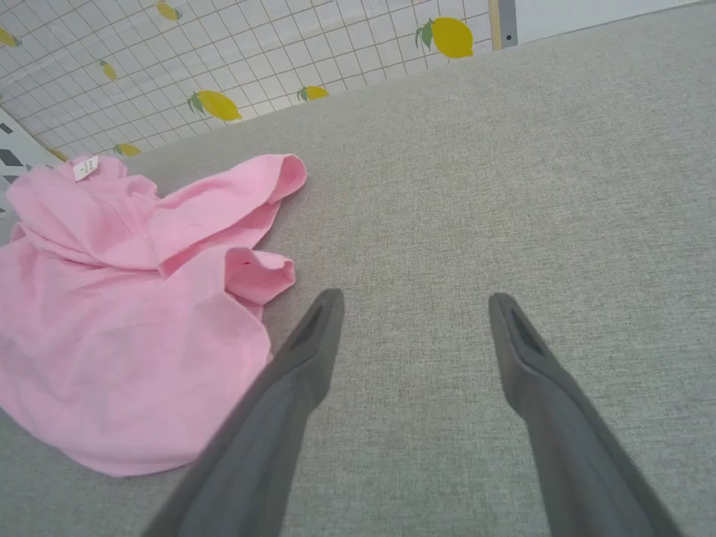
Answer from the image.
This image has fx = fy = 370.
- camera range to the spot at <230, 130>: 396 mm
- distance from camera to the spot at <667, 209>: 159 mm
- the spot at <688, 33> depth estimate: 237 mm
- sensor-to-spot at <161, 39> distance: 789 mm
